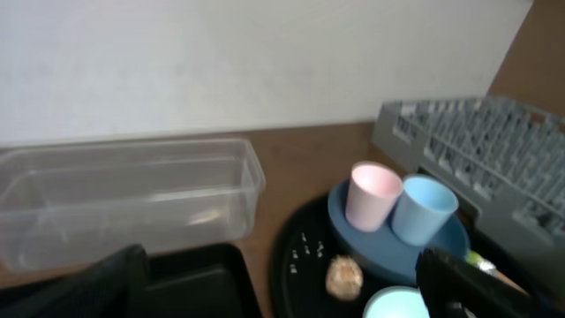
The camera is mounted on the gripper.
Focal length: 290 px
Input: I need to line up with the pinkish cup seen at (375,184). How far sideways? Answer in centimetres.
Output: Right by 14.2 centimetres.
Input: Forward gap along the gripper's axis between gripper tips and the pinkish cup seen at (375,184)? Answer in centimetres.
Output: 31.4 centimetres.
